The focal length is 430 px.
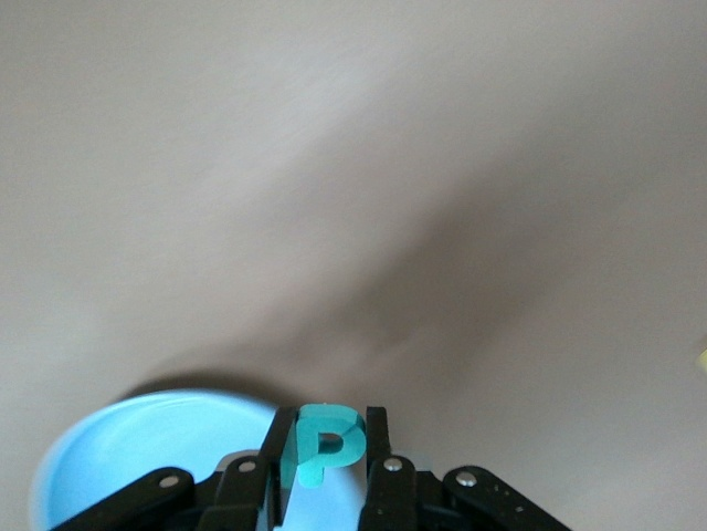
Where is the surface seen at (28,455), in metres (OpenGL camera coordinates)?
(-0.213, -0.120, -0.275)

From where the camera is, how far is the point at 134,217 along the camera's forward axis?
0.233 metres

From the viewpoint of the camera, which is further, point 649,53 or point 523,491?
point 523,491

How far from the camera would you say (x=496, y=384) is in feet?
0.856

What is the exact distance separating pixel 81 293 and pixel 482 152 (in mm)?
238

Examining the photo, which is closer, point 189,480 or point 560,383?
point 189,480

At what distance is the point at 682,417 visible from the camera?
0.267 m

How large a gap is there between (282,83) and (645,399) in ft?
0.926

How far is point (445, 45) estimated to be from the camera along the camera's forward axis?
0.686 feet

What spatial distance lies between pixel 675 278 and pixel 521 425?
0.124 meters

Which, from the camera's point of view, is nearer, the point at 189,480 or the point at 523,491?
the point at 189,480

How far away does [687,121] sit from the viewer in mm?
219

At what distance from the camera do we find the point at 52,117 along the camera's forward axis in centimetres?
21.8

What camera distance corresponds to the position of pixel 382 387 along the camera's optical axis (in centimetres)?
26.1

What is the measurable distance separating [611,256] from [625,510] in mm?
181

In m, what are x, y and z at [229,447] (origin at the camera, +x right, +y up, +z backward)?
(-0.080, -0.110, -0.266)

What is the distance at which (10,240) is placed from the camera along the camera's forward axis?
0.236 m
